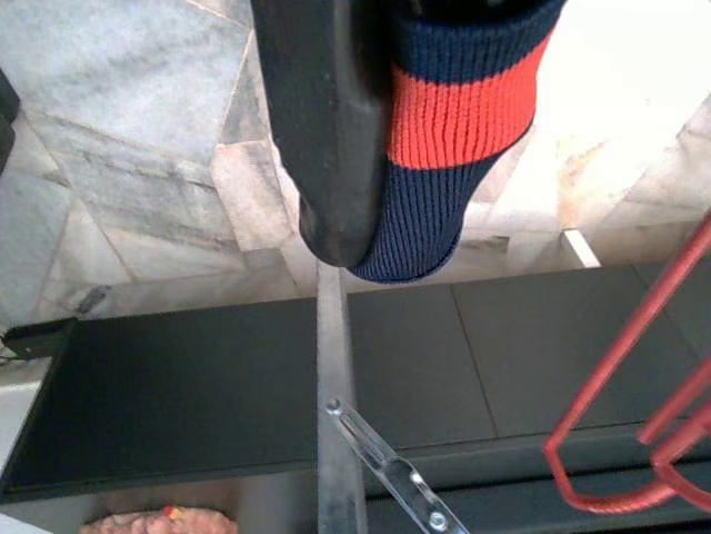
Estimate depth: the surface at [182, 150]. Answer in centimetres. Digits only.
81.1
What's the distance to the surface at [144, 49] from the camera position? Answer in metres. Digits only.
0.680
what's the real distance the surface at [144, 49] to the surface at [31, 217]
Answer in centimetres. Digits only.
44.6
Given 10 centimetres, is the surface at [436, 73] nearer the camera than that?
Yep
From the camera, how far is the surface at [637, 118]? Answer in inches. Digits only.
33.5
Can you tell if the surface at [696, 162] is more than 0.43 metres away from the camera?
Yep
